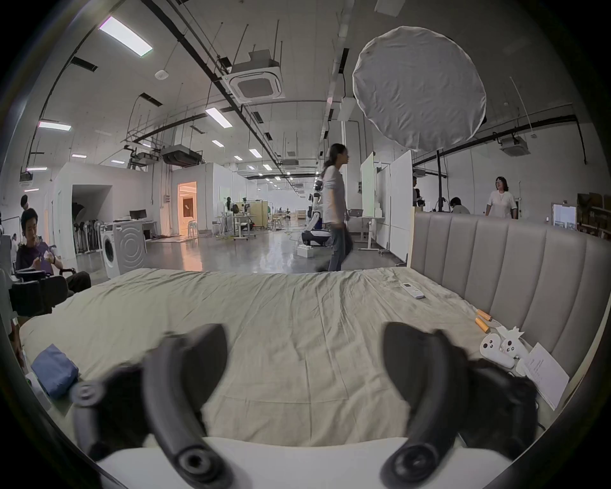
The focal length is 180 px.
is pixel 221,152 further away than 300 centimeters from cam
yep
is pixel 370,298 further away than 200 centimeters from cam
nope
is pixel 431,247 further away than 40 centimeters from cam
yep
is pixel 198,197 further away than 1000 centimeters from cam
nope
is pixel 232,220 further away than 900 centimeters from cam
nope
is pixel 376,240 further away than 280 centimeters from cam
yep
i need the depth for pixel 344,322
approx. 54 centimeters
